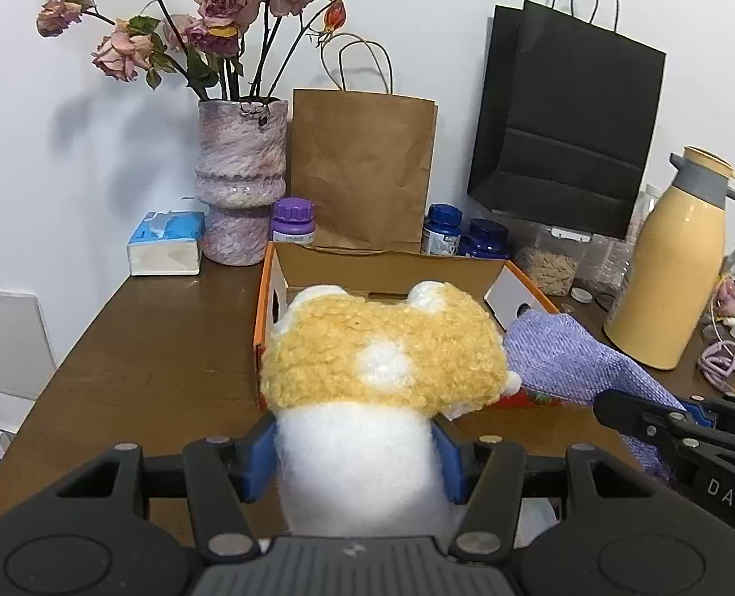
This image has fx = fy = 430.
- Find the distance between the point at (7,167) and the camera. Use cm.
- roughly 58.5 centimeters
- I'd like the distance from the camera to the point at (305,458). Use cm.
- roughly 11.5 centimeters
- Of the point at (307,522) and the point at (690,389), which lies nearer to the camera?
- the point at (307,522)
- Between the point at (222,538) and the point at (690,389), how far is it? Use cm.
- roughly 66.4 centimeters
- Camera distance of the point at (222,538)? Use cm.
- roughly 5.8 centimeters
- Distance between the point at (7,167) and the point at (307,522) please
Use cm.
- roughly 91.0 centimeters
